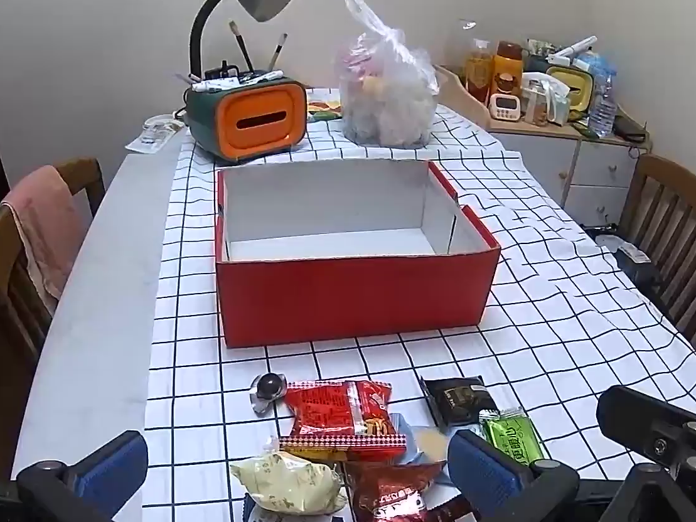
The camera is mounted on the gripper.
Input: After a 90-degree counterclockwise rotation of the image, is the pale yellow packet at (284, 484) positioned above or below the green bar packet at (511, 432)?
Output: Below.
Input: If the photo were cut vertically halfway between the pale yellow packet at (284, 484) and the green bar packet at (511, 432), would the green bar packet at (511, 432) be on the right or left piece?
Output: Right.
